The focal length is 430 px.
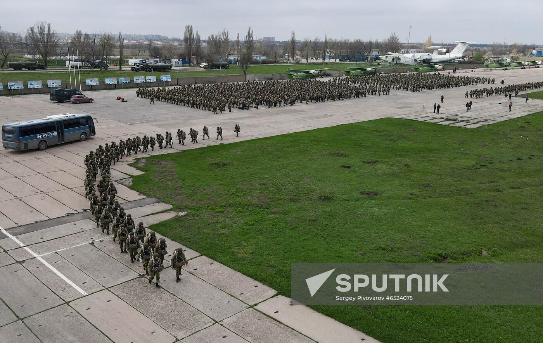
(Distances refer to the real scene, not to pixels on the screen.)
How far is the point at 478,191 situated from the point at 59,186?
20559 mm

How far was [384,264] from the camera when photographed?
44.9ft

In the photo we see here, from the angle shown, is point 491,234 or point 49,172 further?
point 49,172

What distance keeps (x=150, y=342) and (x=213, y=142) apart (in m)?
21.7

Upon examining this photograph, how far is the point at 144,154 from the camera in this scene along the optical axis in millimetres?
27719

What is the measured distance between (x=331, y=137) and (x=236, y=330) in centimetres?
2404

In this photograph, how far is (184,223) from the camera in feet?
55.9

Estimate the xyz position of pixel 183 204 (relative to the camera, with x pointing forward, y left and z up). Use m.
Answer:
(19.11, 3.91, -1.45)

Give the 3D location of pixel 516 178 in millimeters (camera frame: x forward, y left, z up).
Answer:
(23562, -13406, -392)

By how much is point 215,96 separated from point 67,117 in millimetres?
21614

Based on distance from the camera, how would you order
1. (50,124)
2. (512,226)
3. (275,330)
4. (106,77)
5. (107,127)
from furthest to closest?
(106,77)
(107,127)
(50,124)
(512,226)
(275,330)

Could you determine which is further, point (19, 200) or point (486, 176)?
point (486, 176)

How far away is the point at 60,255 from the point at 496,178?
21.5 m

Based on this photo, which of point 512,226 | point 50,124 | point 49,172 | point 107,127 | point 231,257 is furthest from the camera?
point 107,127

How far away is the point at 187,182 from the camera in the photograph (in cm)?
2205

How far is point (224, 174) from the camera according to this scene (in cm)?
2334

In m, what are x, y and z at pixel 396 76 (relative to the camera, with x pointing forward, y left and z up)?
(79.38, -22.96, 17.46)

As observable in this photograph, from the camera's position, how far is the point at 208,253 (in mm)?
14539

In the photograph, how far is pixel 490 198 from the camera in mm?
20078

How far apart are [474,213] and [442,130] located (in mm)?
20303

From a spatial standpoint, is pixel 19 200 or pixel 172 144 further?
pixel 172 144

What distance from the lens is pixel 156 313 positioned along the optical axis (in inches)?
440

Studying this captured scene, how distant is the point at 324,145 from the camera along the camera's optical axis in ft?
99.3
